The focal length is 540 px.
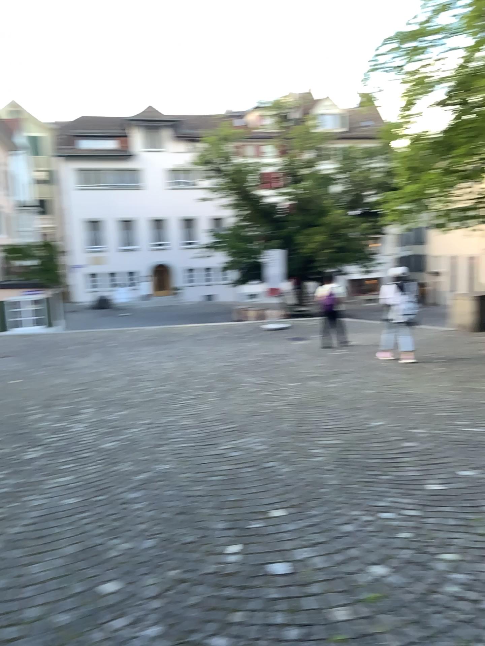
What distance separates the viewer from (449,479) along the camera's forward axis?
349 centimetres

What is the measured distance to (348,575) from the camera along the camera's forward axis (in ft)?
7.86

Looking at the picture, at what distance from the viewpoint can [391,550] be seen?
2596 mm

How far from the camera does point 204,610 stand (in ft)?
7.21

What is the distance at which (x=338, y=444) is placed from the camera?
4383 millimetres

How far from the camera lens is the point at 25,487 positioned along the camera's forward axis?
12.3 feet

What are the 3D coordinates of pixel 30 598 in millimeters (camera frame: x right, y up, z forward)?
(-921, -1233, 2361)

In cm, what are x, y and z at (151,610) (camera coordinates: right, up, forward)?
(-37, -121, 222)

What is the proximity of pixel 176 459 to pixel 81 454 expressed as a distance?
0.87 meters

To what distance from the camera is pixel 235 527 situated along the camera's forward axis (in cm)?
294

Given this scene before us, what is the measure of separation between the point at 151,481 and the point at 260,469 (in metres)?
0.77

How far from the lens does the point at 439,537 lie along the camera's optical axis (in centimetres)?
271

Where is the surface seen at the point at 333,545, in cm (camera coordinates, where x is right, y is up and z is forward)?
(46, -114, 268)

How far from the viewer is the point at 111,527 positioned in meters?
3.02

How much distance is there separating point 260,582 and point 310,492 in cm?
108
